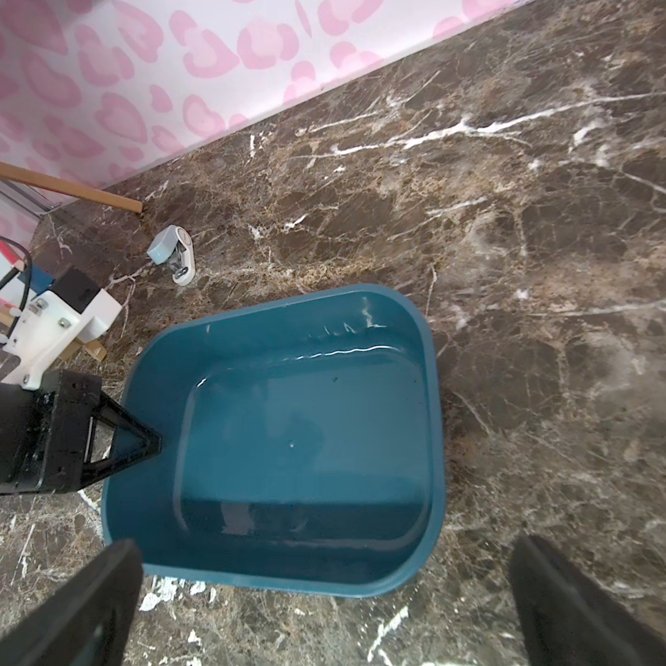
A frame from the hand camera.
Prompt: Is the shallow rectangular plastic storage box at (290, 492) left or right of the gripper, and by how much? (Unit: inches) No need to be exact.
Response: left 1 inch

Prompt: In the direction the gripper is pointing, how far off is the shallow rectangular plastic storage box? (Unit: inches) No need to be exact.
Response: 6 inches

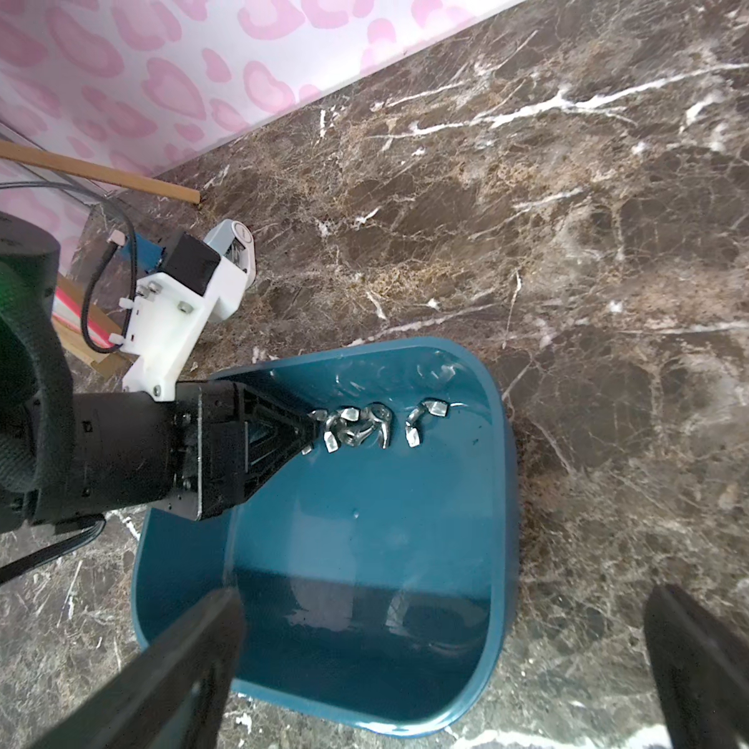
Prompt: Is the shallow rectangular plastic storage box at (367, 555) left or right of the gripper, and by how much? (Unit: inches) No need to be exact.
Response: left 2 inches

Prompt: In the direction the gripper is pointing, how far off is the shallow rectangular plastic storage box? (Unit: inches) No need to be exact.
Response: 5 inches

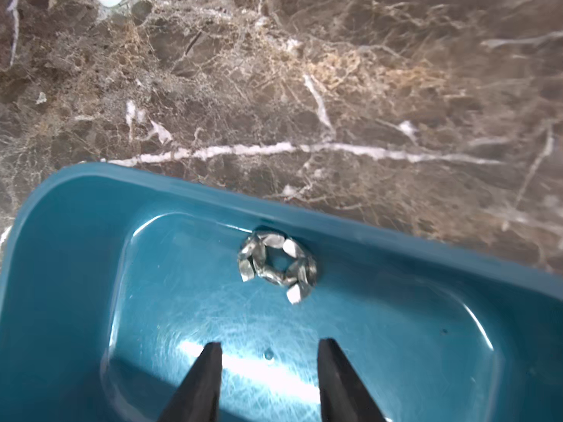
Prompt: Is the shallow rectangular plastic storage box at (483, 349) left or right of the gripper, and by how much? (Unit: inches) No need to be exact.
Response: right 4 inches

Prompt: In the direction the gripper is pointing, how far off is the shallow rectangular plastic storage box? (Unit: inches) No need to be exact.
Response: 1 inch

